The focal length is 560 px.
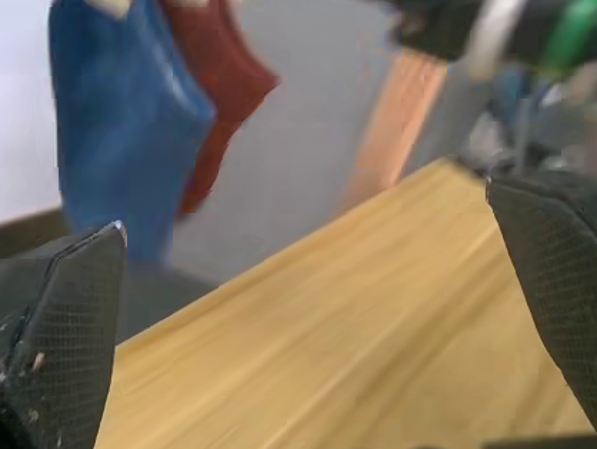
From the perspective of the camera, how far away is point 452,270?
1.547 ft

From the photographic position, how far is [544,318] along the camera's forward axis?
0.306ft

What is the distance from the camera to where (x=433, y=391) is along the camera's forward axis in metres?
0.370

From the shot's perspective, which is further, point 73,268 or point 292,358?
point 292,358

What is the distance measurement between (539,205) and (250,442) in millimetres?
251

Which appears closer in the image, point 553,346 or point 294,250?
point 553,346

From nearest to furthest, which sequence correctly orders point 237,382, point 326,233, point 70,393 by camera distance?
point 70,393
point 237,382
point 326,233

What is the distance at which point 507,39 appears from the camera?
8.75 inches

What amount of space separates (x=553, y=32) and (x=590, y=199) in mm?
158

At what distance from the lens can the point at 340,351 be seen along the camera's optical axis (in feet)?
1.217

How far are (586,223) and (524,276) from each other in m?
0.025

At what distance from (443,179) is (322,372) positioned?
0.311 metres

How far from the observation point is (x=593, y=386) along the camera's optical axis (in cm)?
8.0

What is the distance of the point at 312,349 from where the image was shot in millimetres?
364

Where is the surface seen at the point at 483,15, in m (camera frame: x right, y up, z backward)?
(0.073, 0.083, -0.220)

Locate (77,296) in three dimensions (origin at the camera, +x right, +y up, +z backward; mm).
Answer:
(-32, -11, -81)

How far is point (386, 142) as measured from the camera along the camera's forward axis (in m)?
0.518

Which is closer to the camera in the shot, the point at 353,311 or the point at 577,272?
the point at 577,272

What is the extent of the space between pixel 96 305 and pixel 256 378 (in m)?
0.258

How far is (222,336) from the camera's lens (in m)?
0.349

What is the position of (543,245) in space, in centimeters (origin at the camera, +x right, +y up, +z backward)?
(3.8, -0.3, -9.0)

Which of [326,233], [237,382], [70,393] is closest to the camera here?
[70,393]
